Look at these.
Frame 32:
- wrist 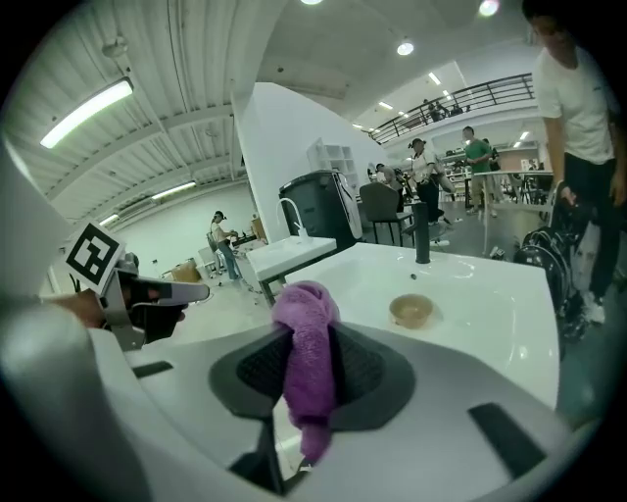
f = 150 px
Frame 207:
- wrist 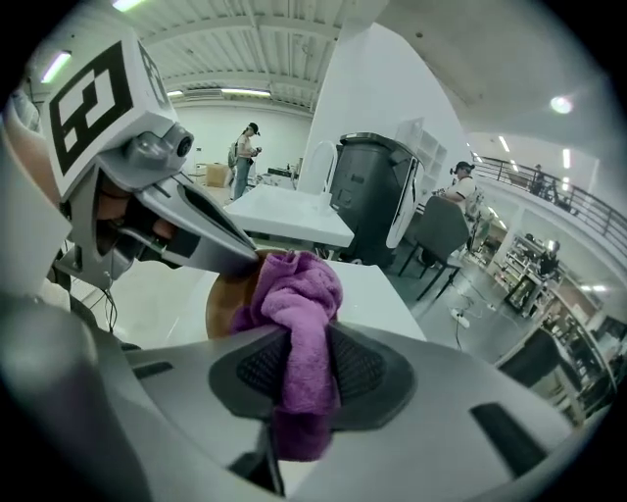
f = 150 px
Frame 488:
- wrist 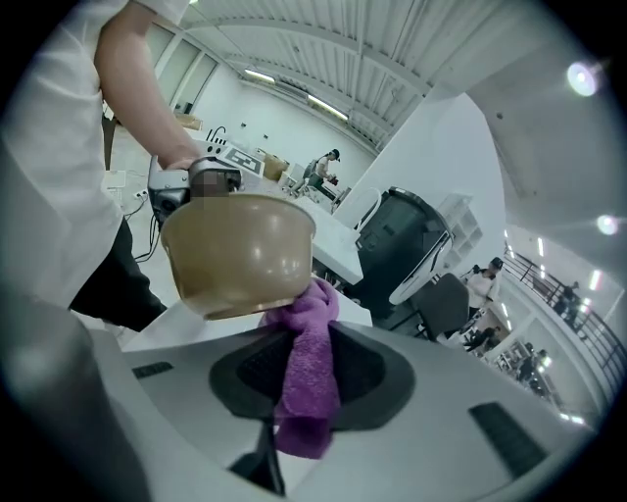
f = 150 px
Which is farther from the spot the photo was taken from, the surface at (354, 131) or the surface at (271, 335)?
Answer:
The surface at (354, 131)
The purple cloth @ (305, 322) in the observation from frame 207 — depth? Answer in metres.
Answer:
About 0.09 m
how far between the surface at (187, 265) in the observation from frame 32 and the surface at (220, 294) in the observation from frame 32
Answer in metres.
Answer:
About 2.15 m
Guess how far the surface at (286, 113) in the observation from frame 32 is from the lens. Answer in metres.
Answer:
About 2.04 m
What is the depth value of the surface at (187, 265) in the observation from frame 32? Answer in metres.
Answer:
About 3.44 m
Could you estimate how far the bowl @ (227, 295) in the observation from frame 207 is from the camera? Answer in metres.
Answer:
About 0.12 m
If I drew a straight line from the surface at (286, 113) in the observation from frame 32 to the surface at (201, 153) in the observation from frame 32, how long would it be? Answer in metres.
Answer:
About 1.90 m
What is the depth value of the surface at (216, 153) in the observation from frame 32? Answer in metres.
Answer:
About 2.58 m
